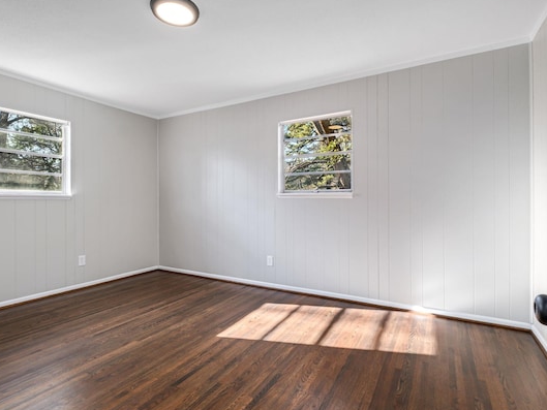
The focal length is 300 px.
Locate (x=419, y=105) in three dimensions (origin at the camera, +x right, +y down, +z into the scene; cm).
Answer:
(150, -102, 309)

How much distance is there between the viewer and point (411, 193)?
10.3ft

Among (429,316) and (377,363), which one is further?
(429,316)

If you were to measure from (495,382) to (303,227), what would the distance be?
2294mm

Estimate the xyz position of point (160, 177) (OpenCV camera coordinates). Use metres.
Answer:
(-1.94, -0.48, 5.05)

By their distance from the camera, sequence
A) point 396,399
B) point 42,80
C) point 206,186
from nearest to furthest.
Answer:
point 396,399
point 42,80
point 206,186

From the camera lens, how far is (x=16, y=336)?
2.54 m

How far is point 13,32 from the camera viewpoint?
8.08ft

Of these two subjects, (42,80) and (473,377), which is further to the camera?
(42,80)

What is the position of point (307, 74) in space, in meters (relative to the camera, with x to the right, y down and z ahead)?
(0.39, -1.51, 3.45)

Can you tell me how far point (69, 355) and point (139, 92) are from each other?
315 centimetres

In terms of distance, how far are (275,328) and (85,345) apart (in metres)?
1.58

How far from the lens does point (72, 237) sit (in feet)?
12.7

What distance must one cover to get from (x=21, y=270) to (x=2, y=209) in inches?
28.6

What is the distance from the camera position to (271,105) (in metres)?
4.01

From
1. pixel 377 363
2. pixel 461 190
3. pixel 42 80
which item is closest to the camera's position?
pixel 377 363

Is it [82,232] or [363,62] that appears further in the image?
[82,232]

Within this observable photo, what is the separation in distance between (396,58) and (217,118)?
99.7 inches

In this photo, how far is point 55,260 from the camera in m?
3.69

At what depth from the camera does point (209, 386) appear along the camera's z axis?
1842mm

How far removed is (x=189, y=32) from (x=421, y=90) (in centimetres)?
232

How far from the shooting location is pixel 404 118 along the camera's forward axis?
3.15 metres

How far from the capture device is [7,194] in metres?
3.28
